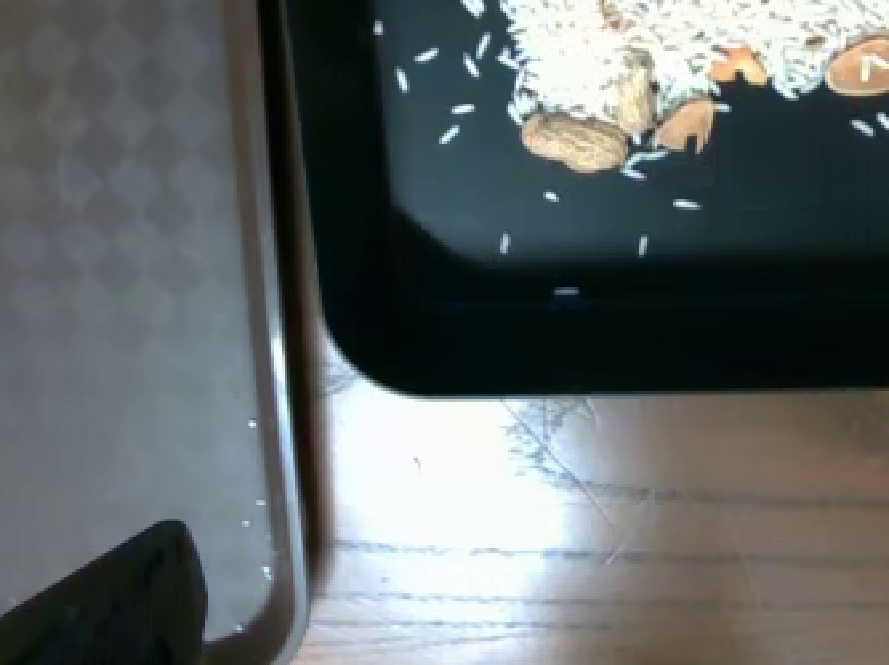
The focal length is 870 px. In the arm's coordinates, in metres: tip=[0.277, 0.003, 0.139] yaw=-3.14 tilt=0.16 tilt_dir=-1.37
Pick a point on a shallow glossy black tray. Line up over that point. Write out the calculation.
Shallow glossy black tray: at (765, 309)
Where the gripper would land: (561, 261)
Gap right in the picture ≈ 0.056 m
Gap up in the picture ≈ -0.012 m
Picture right, in the arm's axes = (cos(yaw), sin(yaw)) = (cos(-3.14), sin(-3.14)) = (-1.000, -0.002)
Picture up, in the arm's axes = (-sin(yaw), cos(yaw)) = (0.002, -1.000)
Move = gap right × picture right + gap up × picture up = 0.056 × (-1.000, -0.002) + (-0.012) × (0.002, -1.000) = (-0.056, 0.012) m
Goal = tip + move = (0.277, 0.003) + (-0.056, 0.012) = (0.221, 0.015) m
Distance to move = √((-0.056)² + 0.012²) = 0.057 m
Lined up before the move (within 0.02 m)? 0.057 ≥ 0.02, so no
